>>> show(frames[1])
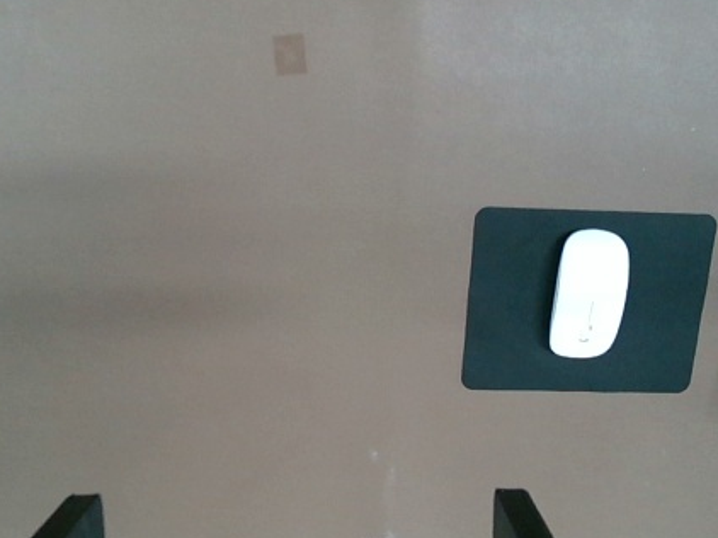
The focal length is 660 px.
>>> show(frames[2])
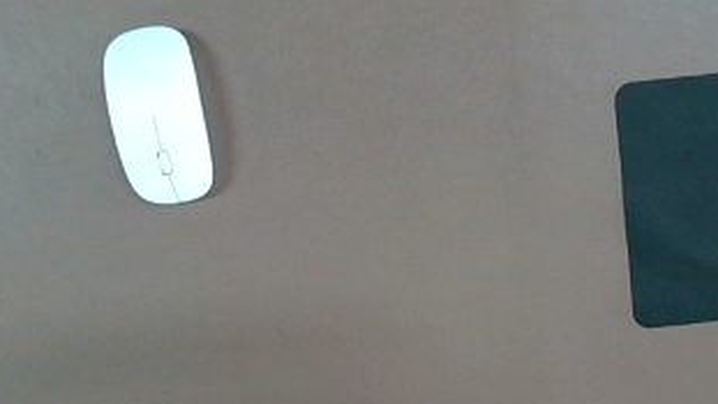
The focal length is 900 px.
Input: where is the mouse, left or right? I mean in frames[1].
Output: Right
